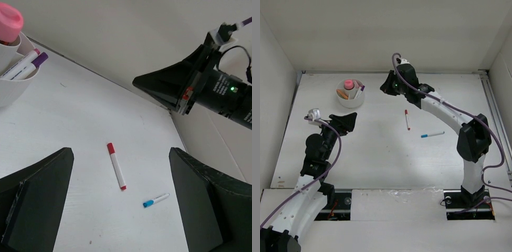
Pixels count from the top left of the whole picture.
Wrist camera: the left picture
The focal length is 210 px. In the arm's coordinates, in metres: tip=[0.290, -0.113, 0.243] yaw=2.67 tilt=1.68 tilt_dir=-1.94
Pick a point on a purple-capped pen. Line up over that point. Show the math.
Purple-capped pen: at (39, 60)
Going straight down, the gripper lands at: (0, 238)
Gap right in the picture: about -0.082 m, ignoring height (the point only appears right of the landing spot because of the viewpoint)
Gap up in the picture: about 0.243 m
Picture right, in the arm's axes = (cos(yaw), sin(yaw)) = (cos(2.67), sin(2.67)) = (-0.891, 0.454)
Picture up, in the arm's axes = (-sin(yaw), cos(yaw)) = (-0.454, -0.891)
Move = gap right * picture right + gap up * picture up = -0.082 * (-0.891, 0.454) + 0.243 * (-0.454, -0.891) = (-0.037, -0.254) m
Target = tip + move = (0.290, -0.113) + (-0.037, -0.254) = (0.253, -0.367) m
Length of the move = sqrt((-0.037)^2 + (-0.254)^2) = 0.257 m
Lined up already (within 0.02 m)? 0.257 >= 0.02, so no
